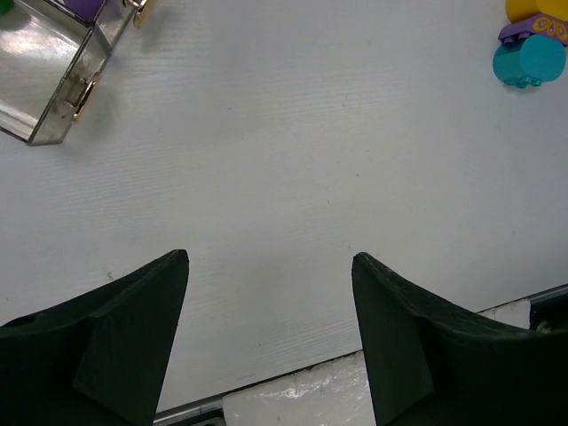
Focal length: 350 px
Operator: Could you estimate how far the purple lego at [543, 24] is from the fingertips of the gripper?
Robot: approx. 37.9 cm
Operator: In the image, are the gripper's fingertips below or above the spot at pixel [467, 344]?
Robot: above
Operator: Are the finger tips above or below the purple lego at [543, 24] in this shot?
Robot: below
